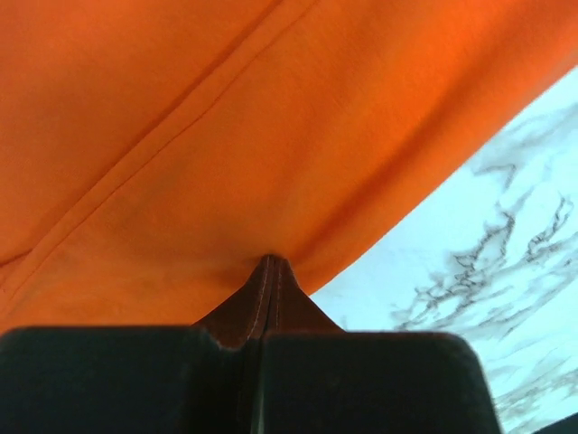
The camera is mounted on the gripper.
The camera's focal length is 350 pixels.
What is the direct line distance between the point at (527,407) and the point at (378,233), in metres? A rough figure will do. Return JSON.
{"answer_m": 0.22}

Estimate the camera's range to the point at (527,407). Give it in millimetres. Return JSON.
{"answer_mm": 256}

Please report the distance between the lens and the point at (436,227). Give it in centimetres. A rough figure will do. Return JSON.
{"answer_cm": 15}

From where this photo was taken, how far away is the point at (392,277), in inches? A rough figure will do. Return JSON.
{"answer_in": 7}

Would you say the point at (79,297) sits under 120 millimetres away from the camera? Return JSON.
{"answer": false}

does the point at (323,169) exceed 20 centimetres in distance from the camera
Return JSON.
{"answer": false}

